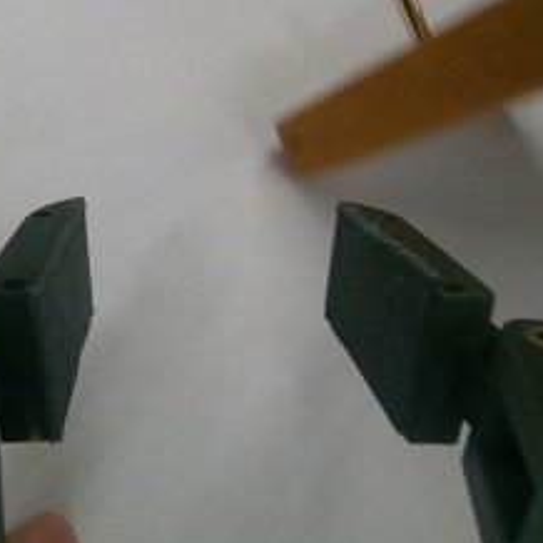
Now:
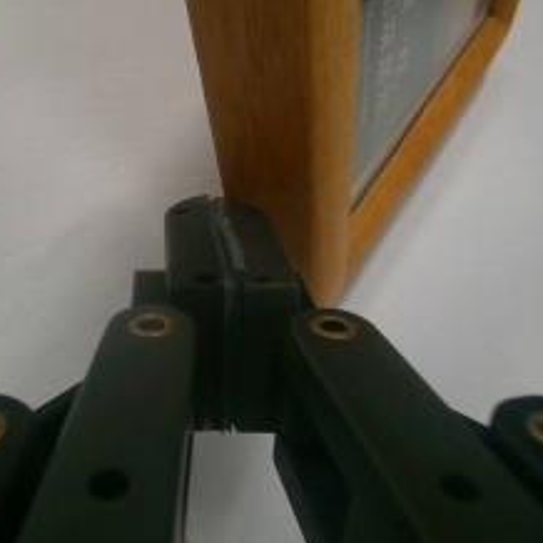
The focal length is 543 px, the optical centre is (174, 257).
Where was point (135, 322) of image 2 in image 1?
on the gripper
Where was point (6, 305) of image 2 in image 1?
[241, 327]
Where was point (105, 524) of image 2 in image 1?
on the gripper
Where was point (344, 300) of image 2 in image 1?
hidden
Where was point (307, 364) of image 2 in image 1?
on the gripper
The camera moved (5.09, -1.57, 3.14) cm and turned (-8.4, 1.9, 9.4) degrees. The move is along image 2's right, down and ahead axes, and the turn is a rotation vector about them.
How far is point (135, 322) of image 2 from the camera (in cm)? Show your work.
Same point in image 1: it moves with the camera, so can't triangulate
Estimated depth ≈ 7.5 cm
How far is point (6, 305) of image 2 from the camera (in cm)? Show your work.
Same point in image 1: (241, 327)
Lens distortion: small
With the camera's turn undone = (241, 327) rotated by (8.4, -1.9, -9.4) degrees = (226, 237)
Shift in x = 226 − 6 = 220 px
Pixels from centre = 226 − 174 = 52 px
Depth = (focal length × move right − pixels from centre × move ahead) / shift = (543 × 5.09 − 52 × 3.14) / 220 = (2763.87 − 163.28) / 220 = 2600.59 / 220 = 11.8 cm
